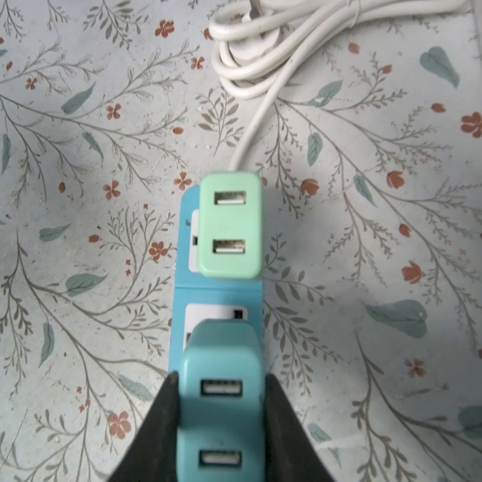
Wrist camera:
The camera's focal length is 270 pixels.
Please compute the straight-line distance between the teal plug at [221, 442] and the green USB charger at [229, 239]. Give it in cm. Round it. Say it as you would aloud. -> six centimetres
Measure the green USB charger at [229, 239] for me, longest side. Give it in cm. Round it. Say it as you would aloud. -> four centimetres
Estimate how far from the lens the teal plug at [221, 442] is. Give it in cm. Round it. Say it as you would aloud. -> eight centimetres
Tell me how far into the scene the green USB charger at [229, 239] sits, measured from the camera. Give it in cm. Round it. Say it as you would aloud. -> ten centimetres
